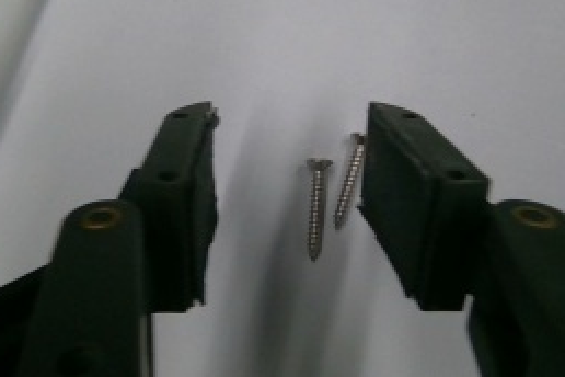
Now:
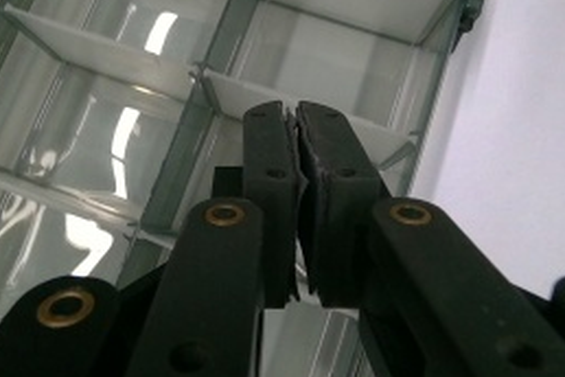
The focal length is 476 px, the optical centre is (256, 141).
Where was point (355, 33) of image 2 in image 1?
out of view
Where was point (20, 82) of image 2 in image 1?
out of view
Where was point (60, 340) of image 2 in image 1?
on the gripper
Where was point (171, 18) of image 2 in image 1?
out of view
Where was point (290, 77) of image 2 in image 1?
out of view
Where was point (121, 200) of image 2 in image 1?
out of view
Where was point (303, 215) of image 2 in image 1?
on the gripper
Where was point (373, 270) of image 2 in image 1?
on the gripper
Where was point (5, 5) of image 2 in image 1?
out of view
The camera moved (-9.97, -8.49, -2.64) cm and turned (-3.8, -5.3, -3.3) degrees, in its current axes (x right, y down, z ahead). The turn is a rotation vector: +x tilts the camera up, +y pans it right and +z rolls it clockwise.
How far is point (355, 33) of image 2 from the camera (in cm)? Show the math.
In image 1: out of view, so can't triangulate
Depth by eye ≈ 17.9 cm
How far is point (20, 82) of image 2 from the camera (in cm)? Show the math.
In image 1: out of view, so can't triangulate
Depth by eye ≈ 17.9 cm
